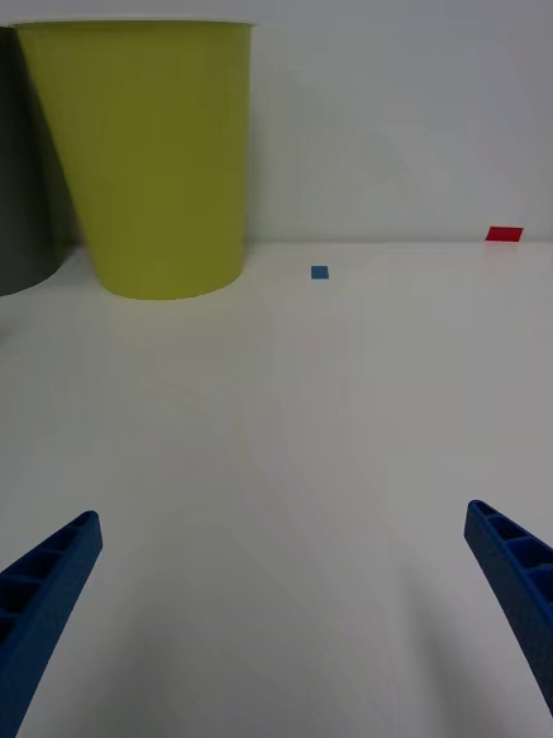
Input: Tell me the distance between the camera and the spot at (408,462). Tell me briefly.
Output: Looks like 29cm.
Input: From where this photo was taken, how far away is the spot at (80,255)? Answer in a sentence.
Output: I'd say 62cm.
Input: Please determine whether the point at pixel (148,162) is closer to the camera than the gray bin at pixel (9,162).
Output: Yes.
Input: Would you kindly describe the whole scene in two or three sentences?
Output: A gripper with two dark blue, ribbed fingers reaches in from the lower left and right over a plain white surface. At the back left stand a yellow tapered container and, cut off by the edge of the photo, a dark grey one. A small blue square lies near the back of the surface, and a small red patch can be seen further right, where the surface meets the pale wall.
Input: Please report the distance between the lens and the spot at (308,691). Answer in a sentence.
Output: Its depth is about 19cm.
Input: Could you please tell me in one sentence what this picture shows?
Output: It shows a white surface against a pale wall, with a yellow bin and part of a dark grey one at the upper left, a small blue square and a small red piece towards the back, and two blue gripper fingers at the lower edges.
